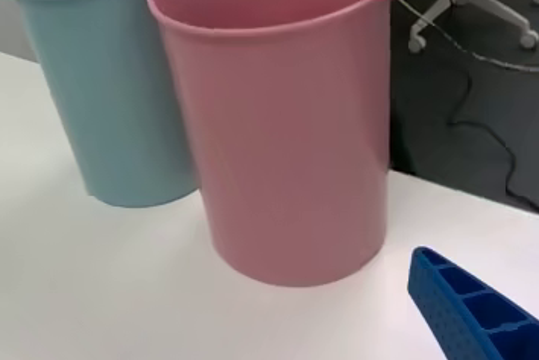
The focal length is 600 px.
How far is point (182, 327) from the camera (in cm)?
44.2
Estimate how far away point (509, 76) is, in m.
2.09
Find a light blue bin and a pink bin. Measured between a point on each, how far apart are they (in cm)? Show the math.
Light blue bin: pixel (114, 70), depth ≈ 48.6 cm
Pink bin: pixel (281, 114), depth ≈ 36.7 cm
Offset in the image plane ≈ 12.1 cm
Depth offset = 48.6 − 36.7 = 11.9 cm
Straight-line distance = √(offset in the image plane² + depth offset²) = √(12.1² + 11.9²) = 17.0 cm
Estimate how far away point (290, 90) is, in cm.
35.6
